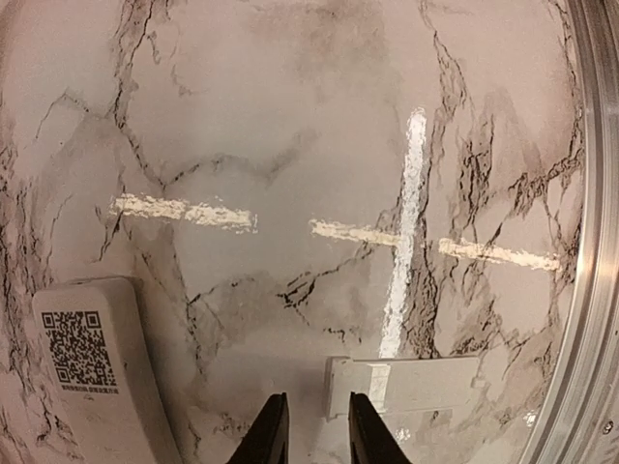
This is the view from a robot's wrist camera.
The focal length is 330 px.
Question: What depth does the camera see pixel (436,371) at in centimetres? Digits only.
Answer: 11.5

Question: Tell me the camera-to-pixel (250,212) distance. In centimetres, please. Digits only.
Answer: 10.6

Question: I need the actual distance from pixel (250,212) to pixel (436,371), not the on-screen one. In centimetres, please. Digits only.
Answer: 9.2

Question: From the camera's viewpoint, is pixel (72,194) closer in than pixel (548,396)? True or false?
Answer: true

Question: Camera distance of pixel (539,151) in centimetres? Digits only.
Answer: 11.5

